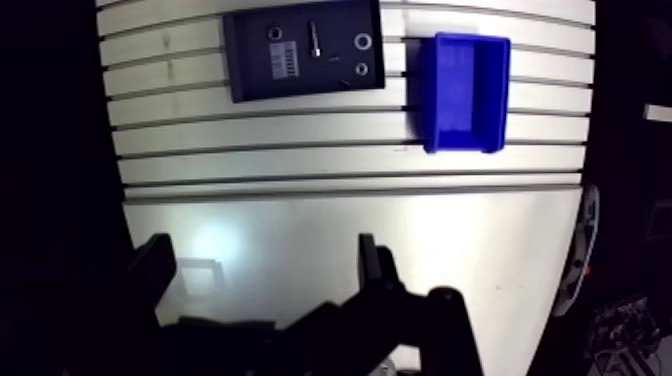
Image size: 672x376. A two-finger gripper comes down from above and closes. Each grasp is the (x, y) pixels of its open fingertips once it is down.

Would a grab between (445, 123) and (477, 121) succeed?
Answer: No

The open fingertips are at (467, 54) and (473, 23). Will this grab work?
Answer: Yes

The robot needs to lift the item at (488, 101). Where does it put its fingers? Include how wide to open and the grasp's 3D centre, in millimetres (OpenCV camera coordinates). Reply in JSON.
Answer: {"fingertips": [[414, 100], [448, 101]], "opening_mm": 47, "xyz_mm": [132, -129, 488]}

